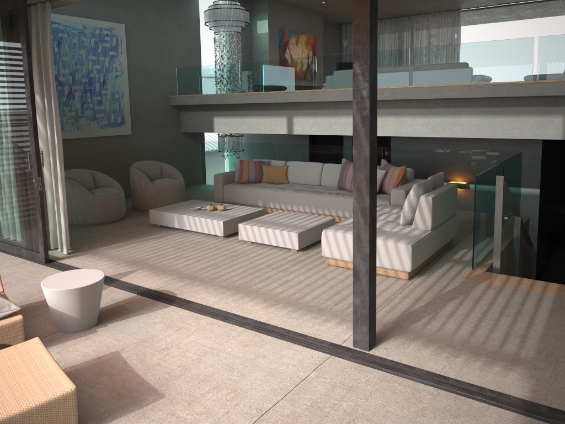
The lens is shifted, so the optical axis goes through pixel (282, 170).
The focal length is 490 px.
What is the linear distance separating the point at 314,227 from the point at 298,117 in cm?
319

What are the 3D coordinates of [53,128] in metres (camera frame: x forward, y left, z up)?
(5.76, 2.71, 0.50)

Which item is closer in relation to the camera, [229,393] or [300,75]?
[229,393]

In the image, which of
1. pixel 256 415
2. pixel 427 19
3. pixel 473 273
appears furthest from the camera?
pixel 427 19

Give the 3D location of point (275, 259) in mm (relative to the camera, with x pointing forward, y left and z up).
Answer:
(5515, 84, -996)

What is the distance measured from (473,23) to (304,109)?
10.4 metres

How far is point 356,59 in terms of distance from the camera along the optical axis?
126 inches

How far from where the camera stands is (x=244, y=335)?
3736 mm

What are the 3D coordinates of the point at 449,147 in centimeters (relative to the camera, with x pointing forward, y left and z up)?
(889, -305, 43)

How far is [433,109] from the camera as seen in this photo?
730cm

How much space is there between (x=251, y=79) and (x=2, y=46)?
4.43m

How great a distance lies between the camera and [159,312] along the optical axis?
419 centimetres

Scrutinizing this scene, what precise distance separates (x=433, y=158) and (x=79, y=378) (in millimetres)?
6249

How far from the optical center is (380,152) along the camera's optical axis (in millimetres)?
8418

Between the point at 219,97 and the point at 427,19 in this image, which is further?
the point at 427,19

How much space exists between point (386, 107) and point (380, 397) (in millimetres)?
5465

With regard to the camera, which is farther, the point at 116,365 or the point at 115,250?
the point at 115,250

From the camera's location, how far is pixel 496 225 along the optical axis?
4.95 metres

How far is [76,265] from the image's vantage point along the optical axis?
5.42 meters

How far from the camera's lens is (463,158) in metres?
7.65

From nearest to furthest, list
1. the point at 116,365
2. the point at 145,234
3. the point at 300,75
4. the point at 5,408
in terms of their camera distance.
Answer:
the point at 5,408
the point at 116,365
the point at 145,234
the point at 300,75

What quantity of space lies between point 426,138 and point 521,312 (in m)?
5.45

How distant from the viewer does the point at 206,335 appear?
148 inches
